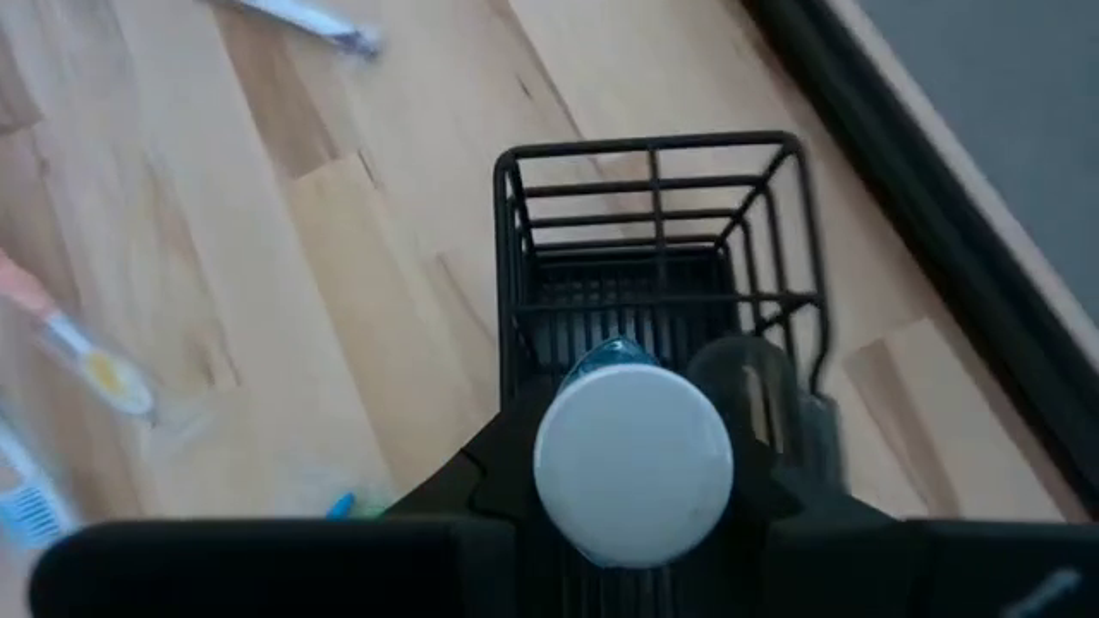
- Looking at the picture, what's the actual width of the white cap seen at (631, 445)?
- about 23 mm
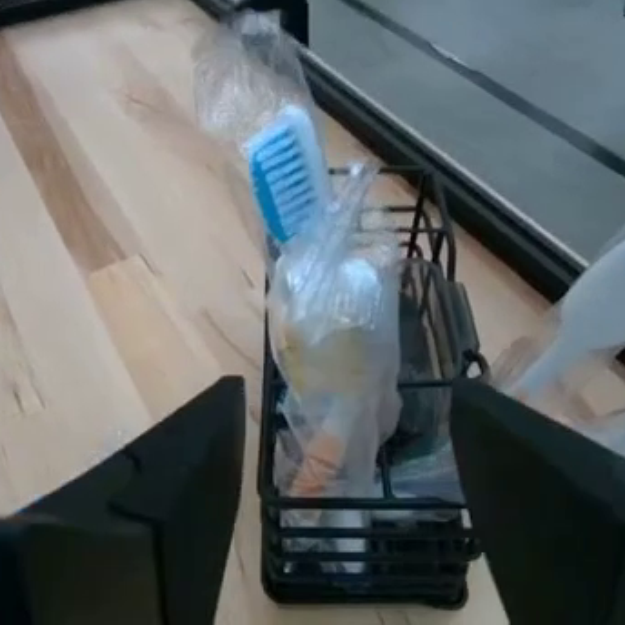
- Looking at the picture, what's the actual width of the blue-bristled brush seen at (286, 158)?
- about 17 mm
